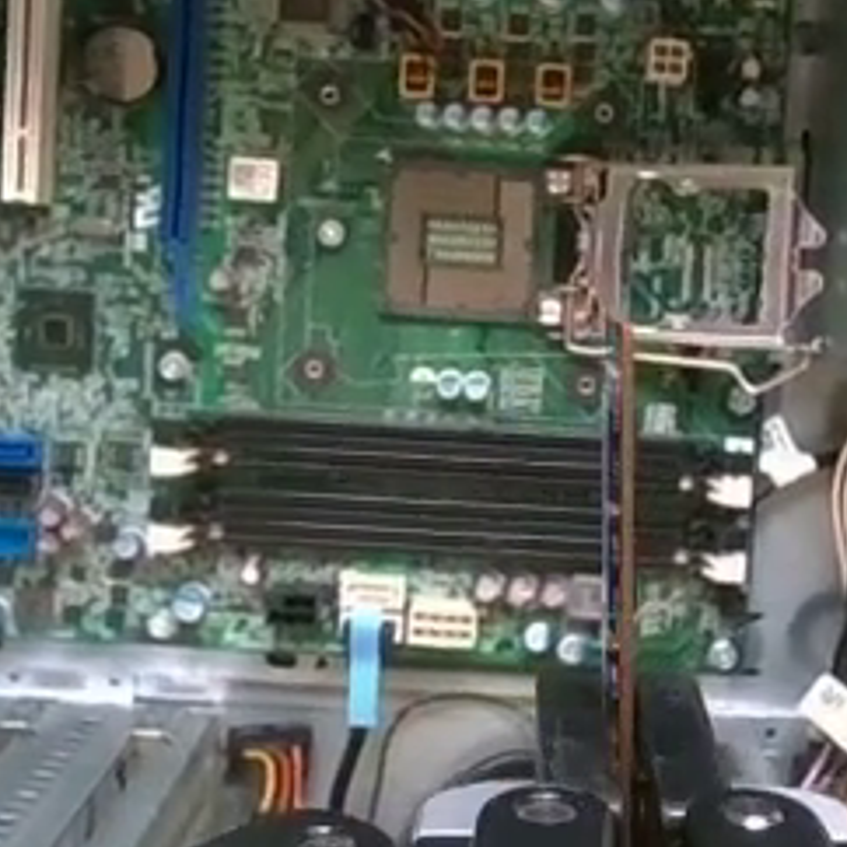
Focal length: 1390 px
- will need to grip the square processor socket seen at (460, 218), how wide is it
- About 4.0 centimeters, judging by the image.
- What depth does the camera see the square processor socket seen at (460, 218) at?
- Around 38.1 centimeters.
